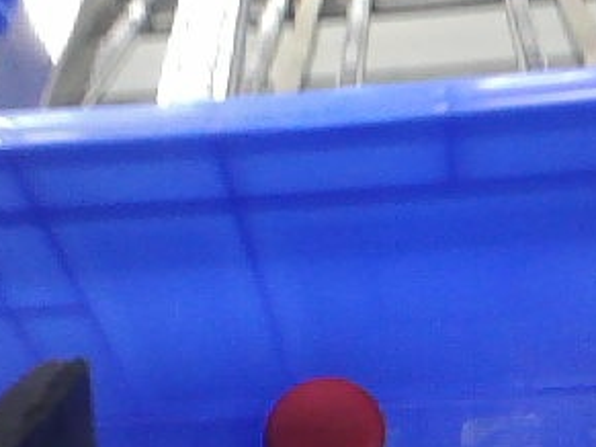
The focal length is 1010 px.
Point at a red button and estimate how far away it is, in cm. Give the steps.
Location: (326, 431)
Endpoints: (265, 436), (384, 436)
Span in pixels = 384 - 265 = 119 px
True span: about 3.8 cm
Distance = focal length * true span / span in pixels = 1010 * 3.8 / 119 = 32.3 cm
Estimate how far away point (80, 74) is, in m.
0.61
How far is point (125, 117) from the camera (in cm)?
30.6
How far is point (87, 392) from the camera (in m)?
0.11
